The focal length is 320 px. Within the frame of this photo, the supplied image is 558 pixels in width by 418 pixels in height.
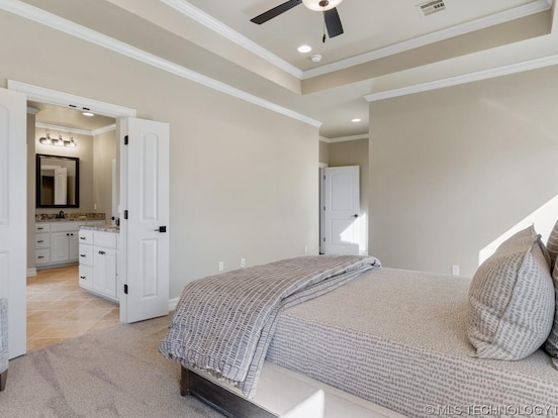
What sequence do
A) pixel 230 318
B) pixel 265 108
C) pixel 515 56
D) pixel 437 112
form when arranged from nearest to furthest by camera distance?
1. pixel 230 318
2. pixel 515 56
3. pixel 437 112
4. pixel 265 108

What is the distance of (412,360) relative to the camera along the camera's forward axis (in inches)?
44.5

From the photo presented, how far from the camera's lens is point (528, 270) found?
1076 millimetres

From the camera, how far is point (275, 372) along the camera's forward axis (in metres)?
1.47

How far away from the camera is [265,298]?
5.09ft

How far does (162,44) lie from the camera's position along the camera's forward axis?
306 centimetres

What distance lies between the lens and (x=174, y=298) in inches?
142

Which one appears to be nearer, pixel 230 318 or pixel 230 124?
pixel 230 318

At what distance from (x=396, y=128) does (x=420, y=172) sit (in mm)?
684

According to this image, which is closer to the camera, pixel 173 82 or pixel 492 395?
pixel 492 395

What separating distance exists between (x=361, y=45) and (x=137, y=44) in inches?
93.3

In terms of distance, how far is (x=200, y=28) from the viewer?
10.1 feet

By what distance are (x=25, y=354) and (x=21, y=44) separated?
243cm

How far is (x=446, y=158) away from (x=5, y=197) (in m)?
4.43

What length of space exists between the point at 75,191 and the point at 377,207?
5893 mm

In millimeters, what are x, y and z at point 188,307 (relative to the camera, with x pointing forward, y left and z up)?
(1761, 497, -542)

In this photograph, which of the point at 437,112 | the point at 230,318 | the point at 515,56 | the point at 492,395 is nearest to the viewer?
the point at 492,395

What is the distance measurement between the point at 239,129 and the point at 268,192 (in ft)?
3.44

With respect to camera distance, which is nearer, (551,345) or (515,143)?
(551,345)

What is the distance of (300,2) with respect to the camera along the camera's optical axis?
2.37 metres

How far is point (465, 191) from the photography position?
381 centimetres

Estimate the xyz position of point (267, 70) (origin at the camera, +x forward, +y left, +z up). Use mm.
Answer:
(3859, 140, 1691)

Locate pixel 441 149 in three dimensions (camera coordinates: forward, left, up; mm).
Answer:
(3973, -2047, 746)
